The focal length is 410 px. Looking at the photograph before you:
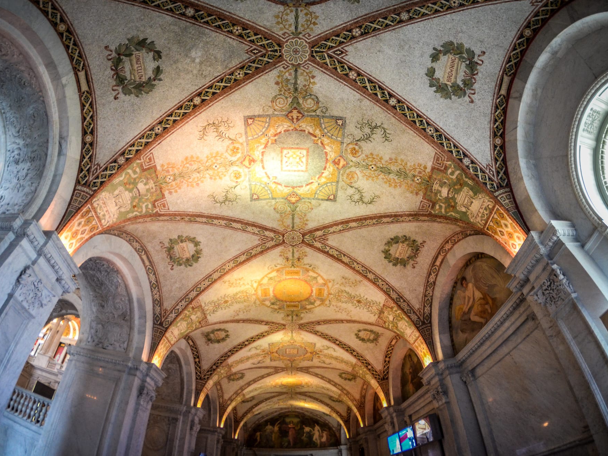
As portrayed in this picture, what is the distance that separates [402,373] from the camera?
42.1ft

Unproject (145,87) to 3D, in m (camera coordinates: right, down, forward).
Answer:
(-2.30, -2.04, 5.88)

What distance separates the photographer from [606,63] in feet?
15.0

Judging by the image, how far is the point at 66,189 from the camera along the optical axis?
5728 millimetres

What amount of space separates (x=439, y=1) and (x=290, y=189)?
4053 mm

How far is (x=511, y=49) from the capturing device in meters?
5.42

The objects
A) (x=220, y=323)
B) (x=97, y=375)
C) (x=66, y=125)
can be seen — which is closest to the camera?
(x=66, y=125)

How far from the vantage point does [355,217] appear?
28.1 ft

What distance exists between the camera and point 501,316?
6.81m

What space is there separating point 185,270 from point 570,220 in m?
7.50

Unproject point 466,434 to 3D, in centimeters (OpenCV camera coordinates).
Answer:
(309, 393, 782)

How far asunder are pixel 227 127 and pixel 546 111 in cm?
465

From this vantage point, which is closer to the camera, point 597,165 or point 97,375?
point 597,165

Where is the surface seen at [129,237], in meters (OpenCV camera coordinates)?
(-3.55, 0.20, 8.24)

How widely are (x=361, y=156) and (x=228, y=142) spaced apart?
7.61 ft

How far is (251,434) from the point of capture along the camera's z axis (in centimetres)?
2262

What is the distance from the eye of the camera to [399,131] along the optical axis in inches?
260

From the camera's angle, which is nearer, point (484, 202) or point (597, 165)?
point (597, 165)

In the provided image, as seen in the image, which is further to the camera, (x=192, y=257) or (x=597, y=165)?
(x=192, y=257)

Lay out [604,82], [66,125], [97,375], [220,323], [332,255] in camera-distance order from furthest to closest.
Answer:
[220,323] → [332,255] → [97,375] → [66,125] → [604,82]

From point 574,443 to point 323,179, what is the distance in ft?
17.8

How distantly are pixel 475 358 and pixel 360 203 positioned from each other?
3762mm

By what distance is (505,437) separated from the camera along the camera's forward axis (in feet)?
23.2
